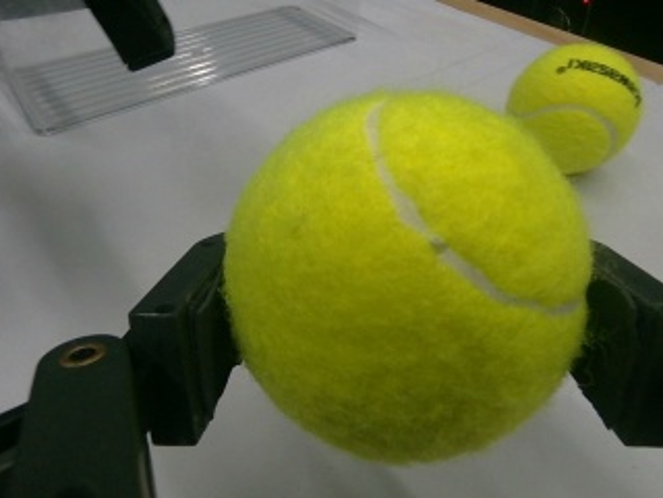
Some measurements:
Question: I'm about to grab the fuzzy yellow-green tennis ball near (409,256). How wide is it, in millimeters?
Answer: ~48 mm.

